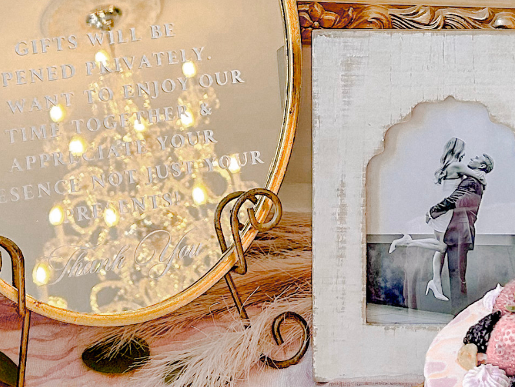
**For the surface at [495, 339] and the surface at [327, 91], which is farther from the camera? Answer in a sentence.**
When the surface at [495, 339] and the surface at [327, 91] are compared by camera distance, the farther is the surface at [327, 91].

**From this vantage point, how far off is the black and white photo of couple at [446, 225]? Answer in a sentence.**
The estimated depth of the black and white photo of couple at [446, 225] from the camera is 1088 millimeters.

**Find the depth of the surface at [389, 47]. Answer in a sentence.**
The estimated depth of the surface at [389, 47] from the camera is 1084 millimeters.

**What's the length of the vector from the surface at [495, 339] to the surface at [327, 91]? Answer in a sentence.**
Measured in 3D, the distance from the surface at [495, 339] to the surface at [327, 91] is 227 millimeters.

